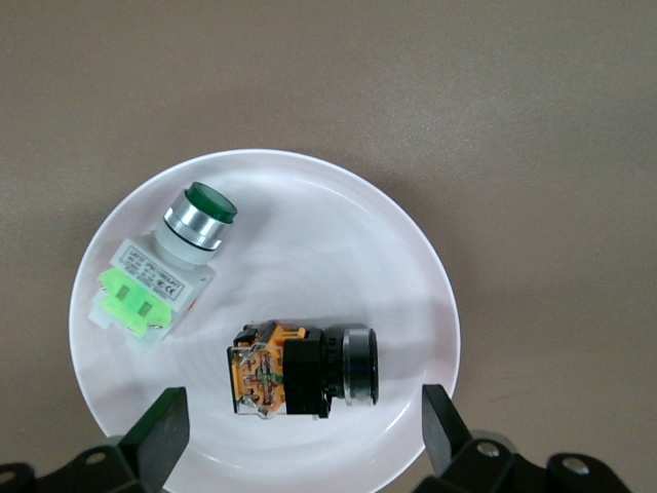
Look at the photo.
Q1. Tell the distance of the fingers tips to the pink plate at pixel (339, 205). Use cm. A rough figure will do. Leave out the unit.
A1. 8

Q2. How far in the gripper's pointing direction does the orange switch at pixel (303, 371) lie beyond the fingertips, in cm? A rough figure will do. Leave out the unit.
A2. 1

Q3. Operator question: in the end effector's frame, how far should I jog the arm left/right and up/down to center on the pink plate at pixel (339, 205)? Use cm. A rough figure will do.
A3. right: 2, up: 8

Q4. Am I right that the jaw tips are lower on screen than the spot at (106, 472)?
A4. no

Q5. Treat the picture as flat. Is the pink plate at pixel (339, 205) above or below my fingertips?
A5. above

